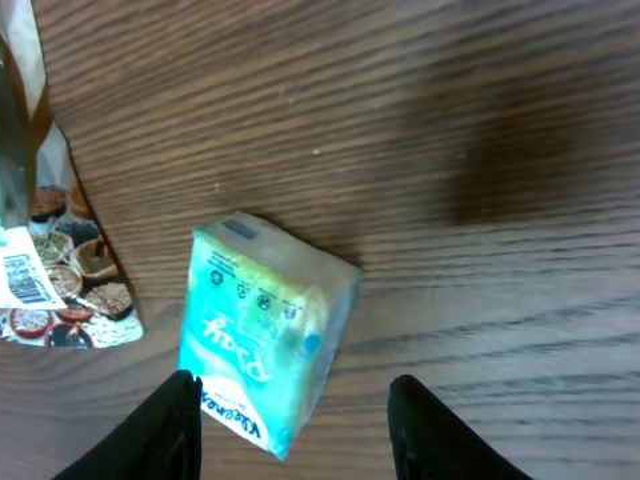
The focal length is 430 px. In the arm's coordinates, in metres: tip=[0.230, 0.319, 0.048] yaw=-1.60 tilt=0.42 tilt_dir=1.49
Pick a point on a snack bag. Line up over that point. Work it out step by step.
Snack bag: at (271, 294)
Where the gripper would land: (376, 284)
Error right in the image ≈ -0.024 m
Error up in the image ≈ 0.005 m, after correcting for the viewing angle (in raw pixels, the point is below the landing spot)
Image right, in the arm's axes = (cos(yaw), sin(yaw)) = (cos(-1.60), sin(-1.60)) = (-0.029, -1.000)
Image up, in the arm's axes = (-sin(yaw), cos(yaw)) = (1.000, -0.029)
Move = error right × image right + error up × image up = -0.024 × (-0.029, -1.000) + 0.005 × (1.000, -0.029) = (0.006, 0.024) m
Target = tip + move = (0.230, 0.319) + (0.006, 0.024) = (0.236, 0.343) m
Length of the move = √(0.006² + 0.024²) = 0.025 m
Already lined up (within 0.02 m)? 0.025 ≥ 0.02, so no
